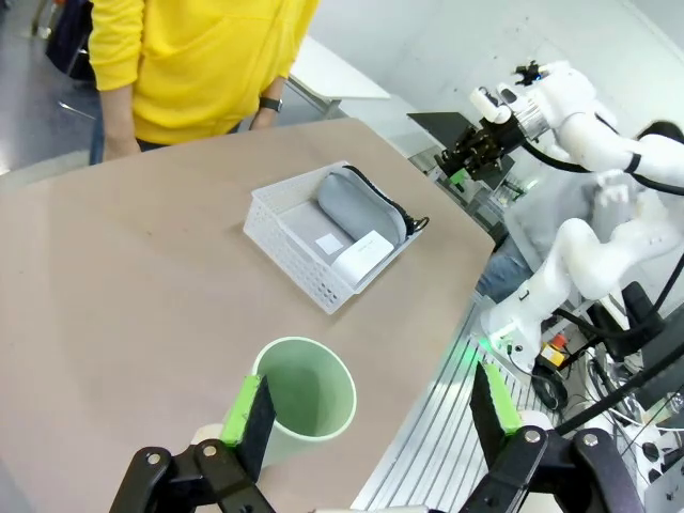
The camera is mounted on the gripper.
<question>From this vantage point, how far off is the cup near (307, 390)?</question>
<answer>about 348 millimeters</answer>
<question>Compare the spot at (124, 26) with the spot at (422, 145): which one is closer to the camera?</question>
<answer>the spot at (124, 26)</answer>
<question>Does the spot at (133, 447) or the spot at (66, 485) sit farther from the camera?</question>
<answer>the spot at (133, 447)</answer>
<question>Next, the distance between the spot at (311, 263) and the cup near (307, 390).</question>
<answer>about 231 millimeters</answer>
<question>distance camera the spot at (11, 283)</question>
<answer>about 332 millimeters</answer>
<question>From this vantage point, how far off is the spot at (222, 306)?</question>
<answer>about 486 millimeters</answer>
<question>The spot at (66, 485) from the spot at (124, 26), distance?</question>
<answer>about 646 millimeters</answer>
